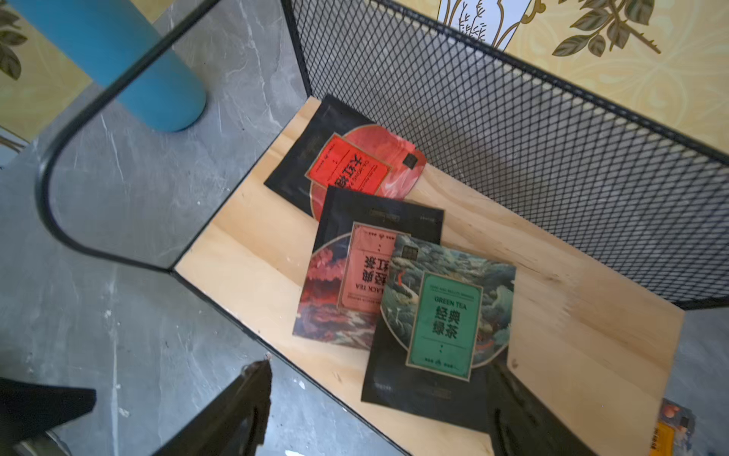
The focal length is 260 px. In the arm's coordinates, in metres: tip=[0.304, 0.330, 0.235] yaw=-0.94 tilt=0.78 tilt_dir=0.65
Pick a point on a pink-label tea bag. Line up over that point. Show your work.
Pink-label tea bag: pixel (352, 276)
Going straight down, the gripper lands at: (374, 356)
Gap right in the image: about -0.014 m
Gap up in the image: about 0.041 m
Image right, in the arm's axes = (cos(yaw), sin(yaw)) = (cos(-0.94), sin(-0.94)) = (0.590, -0.808)
Image up, in the arm's axes = (-sin(yaw), cos(yaw)) = (0.808, 0.590)
Move = gap right * image right + gap up * image up = -0.014 * (0.590, -0.808) + 0.041 * (0.808, 0.590) = (0.025, 0.036) m
New position = tip + move = (0.304, 0.330) + (0.025, 0.036) = (0.329, 0.366) m
Length of the move = sqrt(0.025^2 + 0.036^2) = 0.044 m
Lined up before the move (within 0.02 m)? 0.044 >= 0.02, so no
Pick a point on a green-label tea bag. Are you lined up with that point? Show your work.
Green-label tea bag: pixel (443, 316)
Going straight down, the gripper lands at: (374, 356)
Gap right in the image: about 0.040 m
Gap up in the image: about 0.021 m
Image right, in the arm's axes = (cos(yaw), sin(yaw)) = (cos(-0.94), sin(-0.94)) = (0.590, -0.808)
Image up, in the arm's axes = (-sin(yaw), cos(yaw)) = (0.808, 0.590)
Move = gap right * image right + gap up * image up = 0.040 * (0.590, -0.808) + 0.021 * (0.808, 0.590) = (0.041, -0.020) m
New position = tip + move = (0.304, 0.330) + (0.041, -0.020) = (0.345, 0.310) m
Length of the move = sqrt(0.041^2 + (-0.020)^2) = 0.046 m
Lined up (within 0.02 m)? 0.046 >= 0.02, so no
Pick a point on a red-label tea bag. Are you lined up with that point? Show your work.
Red-label tea bag: pixel (346, 170)
Going straight down, the gripper lands at: (374, 356)
Gap right in the image: about -0.020 m
Gap up in the image: about 0.110 m
Image right, in the arm's axes = (cos(yaw), sin(yaw)) = (cos(-0.94), sin(-0.94)) = (0.590, -0.808)
Image up, in the arm's axes = (-sin(yaw), cos(yaw)) = (0.808, 0.590)
Move = gap right * image right + gap up * image up = -0.020 * (0.590, -0.808) + 0.110 * (0.808, 0.590) = (0.077, 0.081) m
New position = tip + move = (0.304, 0.330) + (0.077, 0.081) = (0.381, 0.411) m
Length of the move = sqrt(0.077^2 + 0.081^2) = 0.112 m
Lined up (within 0.02 m)? 0.112 >= 0.02, so no
